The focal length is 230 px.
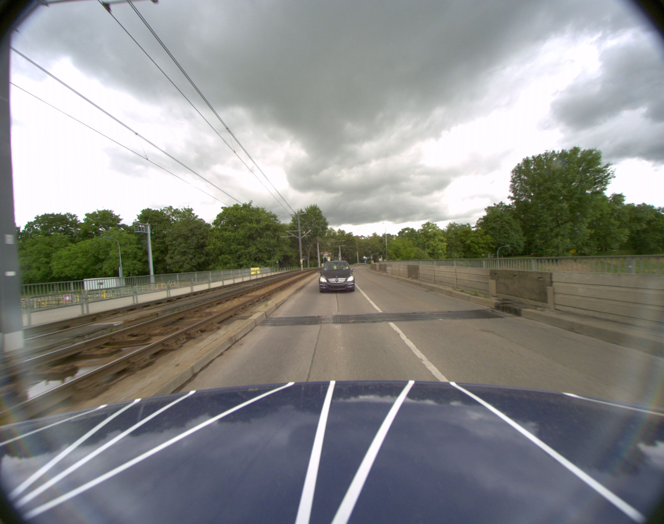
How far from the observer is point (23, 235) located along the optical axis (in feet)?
197

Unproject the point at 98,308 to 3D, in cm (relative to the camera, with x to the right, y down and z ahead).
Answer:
(-1078, 204, 1071)

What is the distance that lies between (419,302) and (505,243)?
77.1 meters

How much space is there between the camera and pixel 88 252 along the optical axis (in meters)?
53.2

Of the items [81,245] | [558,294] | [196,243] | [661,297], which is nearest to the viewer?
[661,297]

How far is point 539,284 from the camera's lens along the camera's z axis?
18.5 feet

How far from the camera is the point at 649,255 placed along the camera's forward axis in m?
74.4

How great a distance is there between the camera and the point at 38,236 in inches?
2256

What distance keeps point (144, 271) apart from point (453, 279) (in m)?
71.0

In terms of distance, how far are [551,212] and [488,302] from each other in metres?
86.4

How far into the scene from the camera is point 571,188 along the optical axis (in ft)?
214

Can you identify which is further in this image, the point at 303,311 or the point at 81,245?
the point at 81,245

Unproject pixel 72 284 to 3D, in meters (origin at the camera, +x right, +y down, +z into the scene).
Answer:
(-12.41, 0.96, 11.08)

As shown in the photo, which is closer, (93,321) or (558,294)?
(558,294)

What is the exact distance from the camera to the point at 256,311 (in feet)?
26.0

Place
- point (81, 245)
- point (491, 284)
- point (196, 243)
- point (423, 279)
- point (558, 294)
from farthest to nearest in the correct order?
point (81, 245)
point (196, 243)
point (423, 279)
point (491, 284)
point (558, 294)

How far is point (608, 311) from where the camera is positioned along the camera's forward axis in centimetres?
425

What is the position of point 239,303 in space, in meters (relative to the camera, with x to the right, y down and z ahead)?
(-3.87, 1.61, 9.66)

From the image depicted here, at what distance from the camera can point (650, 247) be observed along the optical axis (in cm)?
7257

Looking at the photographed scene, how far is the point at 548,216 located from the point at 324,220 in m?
66.0

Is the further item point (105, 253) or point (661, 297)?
point (105, 253)

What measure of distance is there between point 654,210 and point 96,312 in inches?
4955

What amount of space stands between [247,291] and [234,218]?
36294mm
